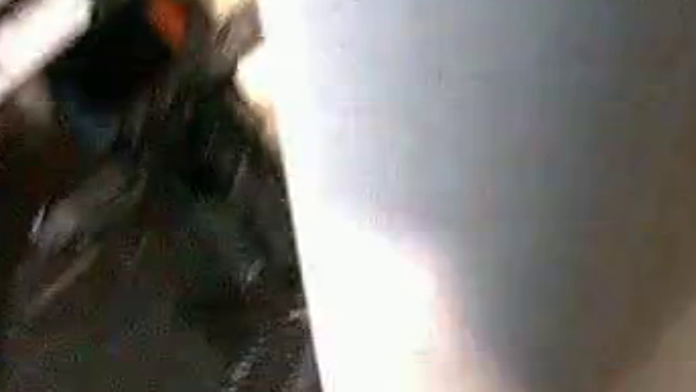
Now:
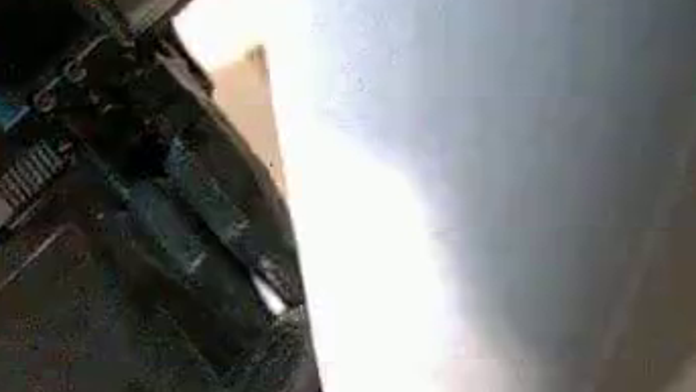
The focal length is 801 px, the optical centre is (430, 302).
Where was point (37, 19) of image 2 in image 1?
[134, 56]
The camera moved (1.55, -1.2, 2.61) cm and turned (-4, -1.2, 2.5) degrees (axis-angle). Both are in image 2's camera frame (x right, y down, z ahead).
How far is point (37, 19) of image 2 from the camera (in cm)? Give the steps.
Same point in image 1: (134, 56)
Lens distortion: small
Corrected for the turn = (134, 56) rotated by (4, 1.2, -2.5) degrees = (134, 9)
Shift in x = 134 - 37 = 97 px
Pixels from centre = 134 - 430 = -296 px
Depth = (focal length * move right - pixels from centre * move ahead) / shift = (801 * 1.55 - (-296) * 2.61) / 97 = (1241.55 - (-772.56)) / 97 = 2014.11 / 97 = 20.8 cm
